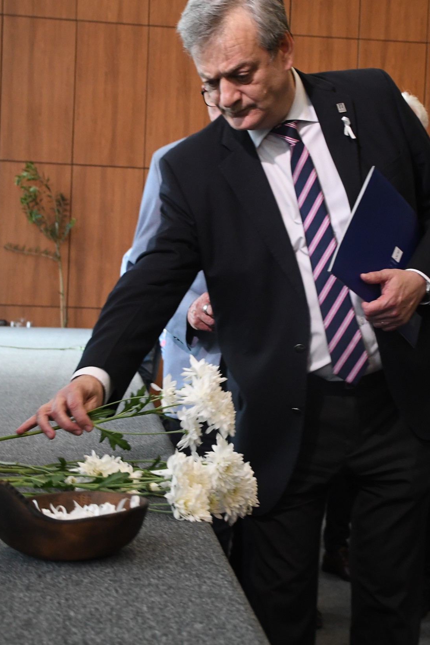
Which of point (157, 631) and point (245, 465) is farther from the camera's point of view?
point (245, 465)

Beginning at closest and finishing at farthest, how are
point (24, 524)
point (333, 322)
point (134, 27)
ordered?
point (24, 524) < point (333, 322) < point (134, 27)

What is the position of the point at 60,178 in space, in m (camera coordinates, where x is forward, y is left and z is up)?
(7.38, 1.34, 1.26)

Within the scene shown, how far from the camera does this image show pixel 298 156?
162cm

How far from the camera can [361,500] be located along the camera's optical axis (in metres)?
1.68

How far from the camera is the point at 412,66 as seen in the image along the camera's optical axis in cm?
745

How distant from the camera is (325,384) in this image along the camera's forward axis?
1624 millimetres

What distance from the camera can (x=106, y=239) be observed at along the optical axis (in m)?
7.46

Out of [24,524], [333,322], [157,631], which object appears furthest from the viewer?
[333,322]

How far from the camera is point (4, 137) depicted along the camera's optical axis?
288 inches

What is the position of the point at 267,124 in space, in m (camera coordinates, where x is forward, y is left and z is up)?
(1.60, -0.10, 0.38)

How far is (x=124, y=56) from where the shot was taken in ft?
24.0

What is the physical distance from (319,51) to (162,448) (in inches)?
253

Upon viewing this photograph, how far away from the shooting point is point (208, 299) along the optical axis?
1.91m

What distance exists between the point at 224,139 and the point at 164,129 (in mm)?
5944

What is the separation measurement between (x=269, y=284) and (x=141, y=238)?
31.8 inches

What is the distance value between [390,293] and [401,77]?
21.4 ft

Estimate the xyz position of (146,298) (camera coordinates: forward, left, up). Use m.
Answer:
(1.54, 0.12, 0.04)

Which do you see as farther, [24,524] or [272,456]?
[272,456]

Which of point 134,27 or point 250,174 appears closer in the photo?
point 250,174

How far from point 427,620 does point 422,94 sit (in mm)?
5545

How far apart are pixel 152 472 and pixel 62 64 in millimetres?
6730

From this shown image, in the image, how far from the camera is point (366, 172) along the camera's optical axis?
1.62 metres
